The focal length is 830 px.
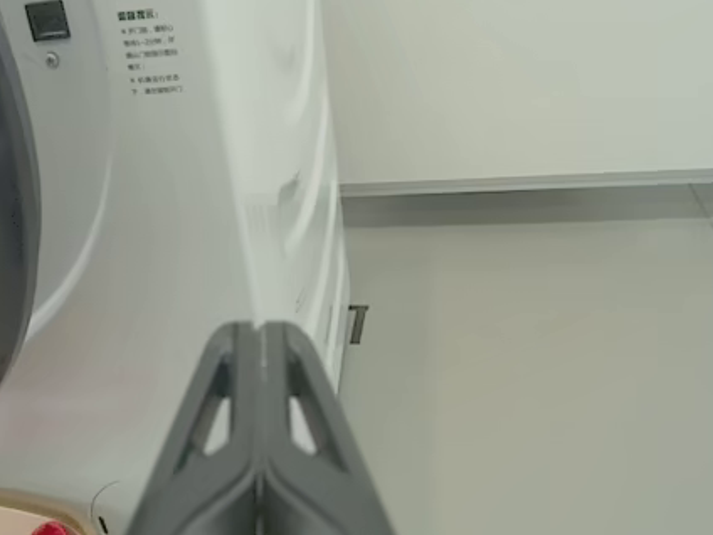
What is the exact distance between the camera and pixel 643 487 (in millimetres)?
734

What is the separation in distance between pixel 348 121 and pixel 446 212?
24.9 cm

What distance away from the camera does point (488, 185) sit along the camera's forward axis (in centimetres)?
111.9

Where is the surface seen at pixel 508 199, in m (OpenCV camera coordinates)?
(0.211, -0.097, 1.262)

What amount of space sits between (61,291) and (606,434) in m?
0.523

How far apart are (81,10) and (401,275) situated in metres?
0.707

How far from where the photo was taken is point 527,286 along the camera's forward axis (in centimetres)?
105.0

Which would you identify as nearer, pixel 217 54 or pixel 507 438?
pixel 217 54

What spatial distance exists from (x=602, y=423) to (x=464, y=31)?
1.547 feet

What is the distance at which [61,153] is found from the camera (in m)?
0.480

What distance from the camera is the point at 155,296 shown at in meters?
0.504

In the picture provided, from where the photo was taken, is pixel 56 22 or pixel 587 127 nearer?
pixel 56 22

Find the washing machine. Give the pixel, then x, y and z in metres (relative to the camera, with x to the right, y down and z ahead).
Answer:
(227,5), at (-0.070, -0.138, 0.443)

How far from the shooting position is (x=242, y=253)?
48.9cm

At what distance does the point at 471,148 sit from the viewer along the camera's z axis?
1082mm

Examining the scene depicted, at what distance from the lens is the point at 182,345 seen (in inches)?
20.48

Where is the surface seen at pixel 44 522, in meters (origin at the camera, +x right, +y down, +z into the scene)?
(-0.226, 0.183, 0.560)
